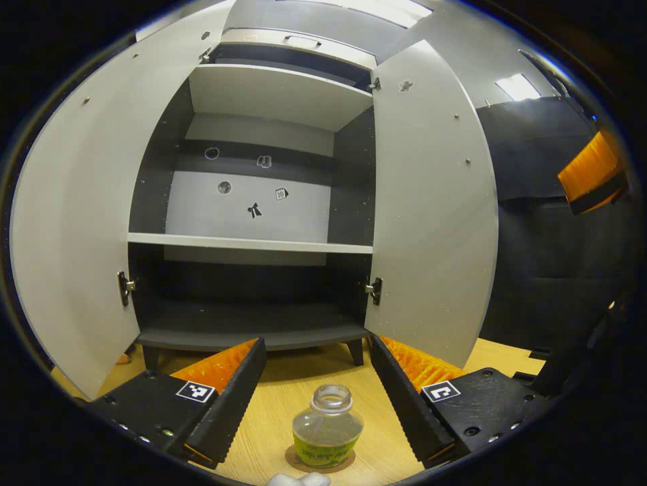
Guess how far pixel 296,231 is from the lens.
Answer: 25.5 in
Range to pixel 261,318?
Answer: 17.7 in
What's the z-distance of the grey cabinet located at 253,243 from the camera?
Answer: 12.7 in
Pixel 400,341 or pixel 436,285: which one is farther away from the camera?
Answer: pixel 400,341
Distance of pixel 400,341 relative to the grey cabinet located at 253,243?
Answer: 12.2 in
Pixel 171,174 — depth?
Answer: 17.9 in
What distance separates pixel 306,144 from the camera?
Answer: 25.2 in
